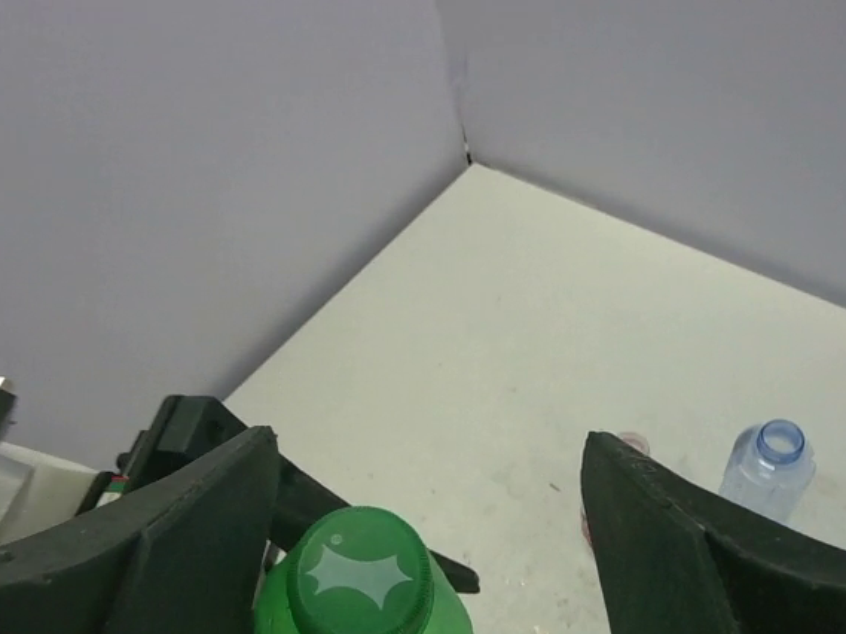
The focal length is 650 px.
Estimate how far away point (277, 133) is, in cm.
68.9
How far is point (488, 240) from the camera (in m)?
0.861
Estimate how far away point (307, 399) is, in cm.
77.0
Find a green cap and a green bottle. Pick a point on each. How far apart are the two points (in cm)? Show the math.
Green cap: at (359, 566), depth: about 13.3 cm
Green bottle: at (363, 624), depth: about 12.7 cm
Difference across the image: about 1.0 cm
Depth difference = 13.3 - 12.7 = 0.6 cm
Total distance = sqrt(difference across the image^2 + depth difference^2) = sqrt(1.0^2 + 0.6^2) = 1.2 cm
